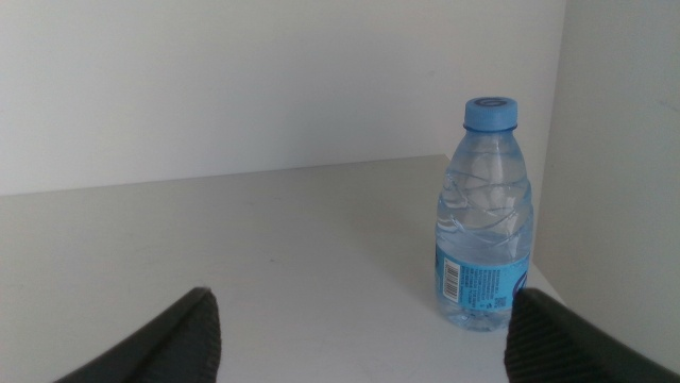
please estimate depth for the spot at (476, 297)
Around 13.1 in.
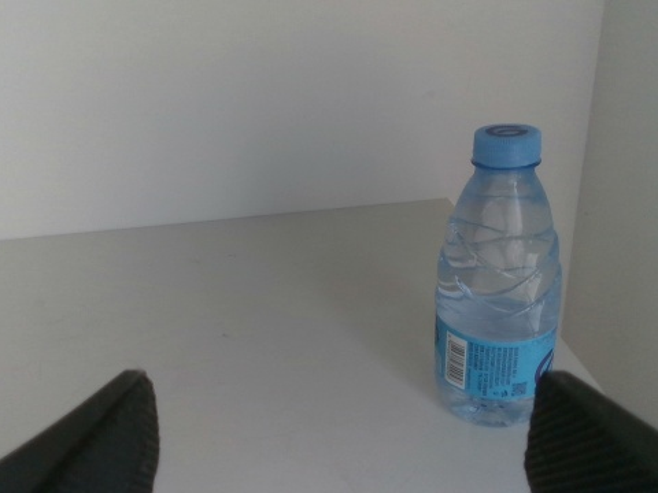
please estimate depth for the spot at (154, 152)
Around 23.8 in.
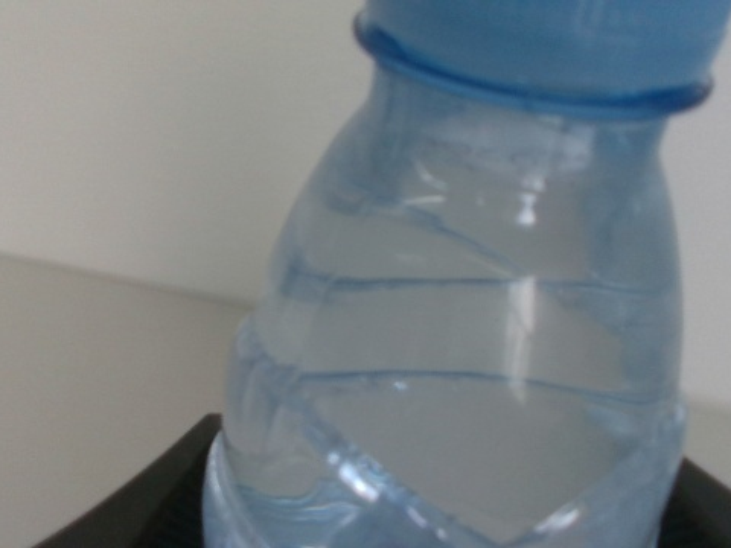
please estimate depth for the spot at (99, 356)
Around 13.4 in.
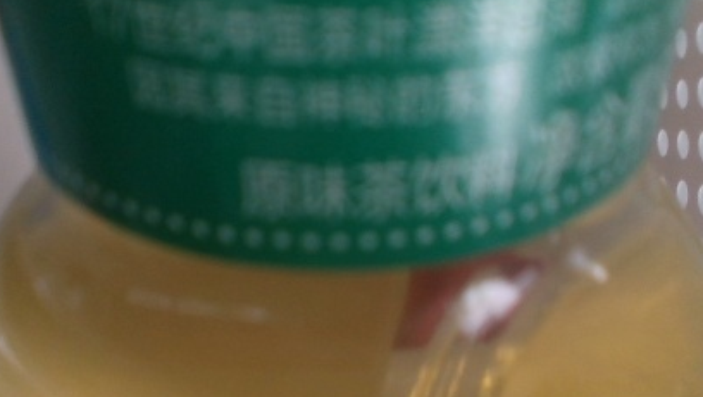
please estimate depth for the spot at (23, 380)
Around 9.1 in.
